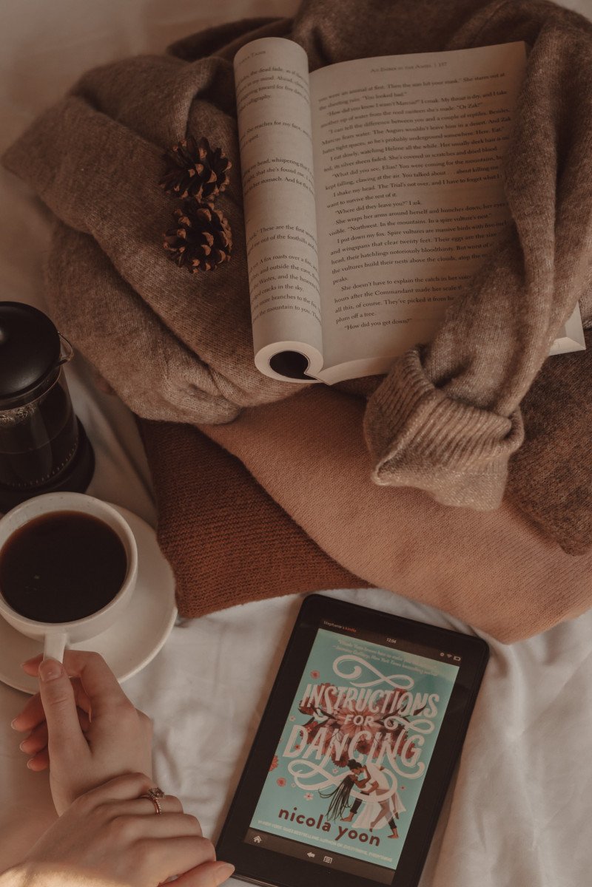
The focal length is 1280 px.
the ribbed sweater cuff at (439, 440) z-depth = 28.7in
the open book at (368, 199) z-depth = 31.2in
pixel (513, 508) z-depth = 32.0in
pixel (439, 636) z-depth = 34.0in
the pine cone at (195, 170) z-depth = 30.9in
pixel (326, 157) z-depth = 31.8in
